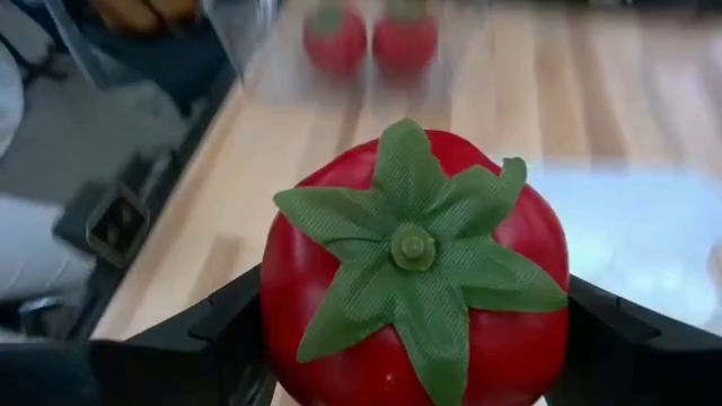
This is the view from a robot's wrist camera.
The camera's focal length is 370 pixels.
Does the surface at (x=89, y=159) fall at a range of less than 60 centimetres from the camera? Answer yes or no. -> no
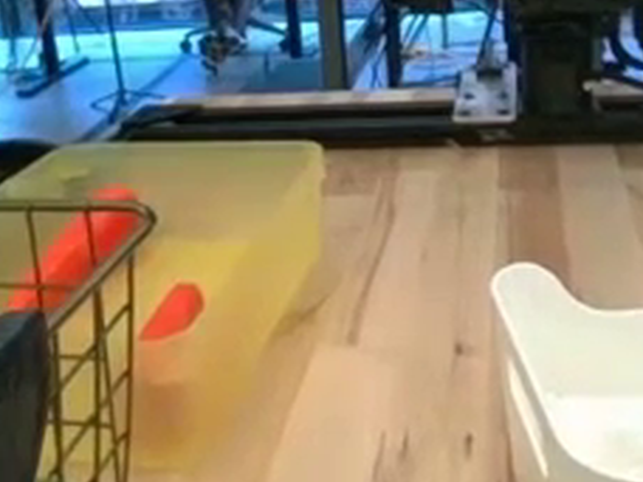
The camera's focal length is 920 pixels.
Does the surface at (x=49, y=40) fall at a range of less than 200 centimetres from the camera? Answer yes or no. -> no
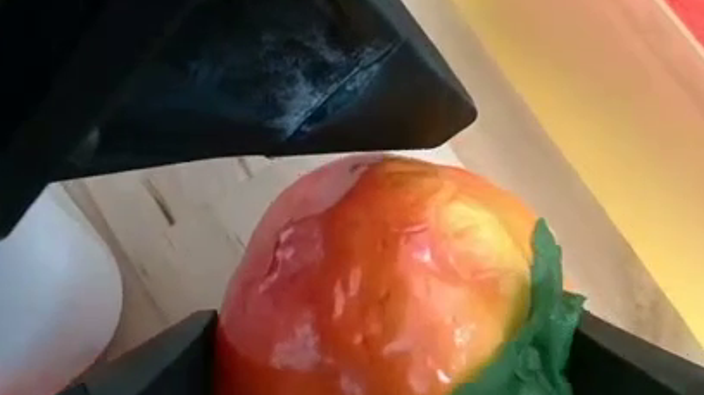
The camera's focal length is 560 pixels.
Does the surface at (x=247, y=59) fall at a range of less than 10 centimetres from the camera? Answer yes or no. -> yes
